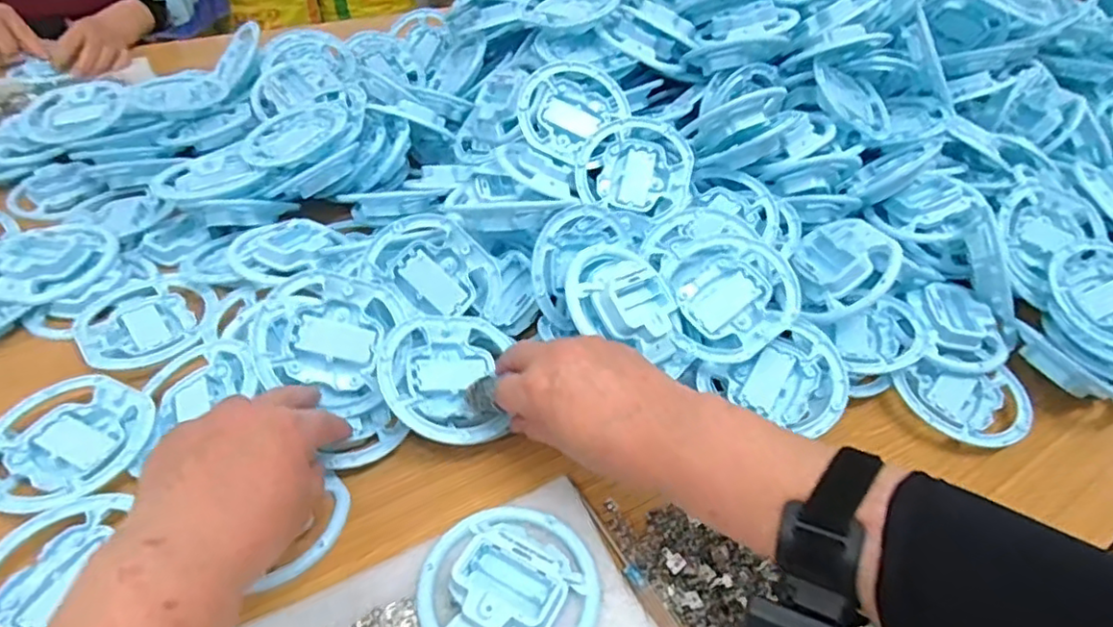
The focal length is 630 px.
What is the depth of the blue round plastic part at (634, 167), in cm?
57.4
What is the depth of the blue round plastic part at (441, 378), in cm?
45.3
